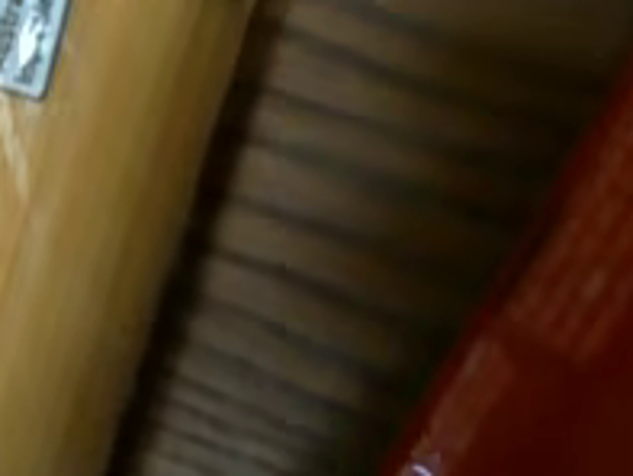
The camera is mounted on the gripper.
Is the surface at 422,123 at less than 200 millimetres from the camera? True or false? true
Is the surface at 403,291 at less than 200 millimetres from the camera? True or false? true
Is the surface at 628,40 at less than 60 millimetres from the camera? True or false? false
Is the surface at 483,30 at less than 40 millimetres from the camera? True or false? false
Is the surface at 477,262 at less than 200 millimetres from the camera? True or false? true
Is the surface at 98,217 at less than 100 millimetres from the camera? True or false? true
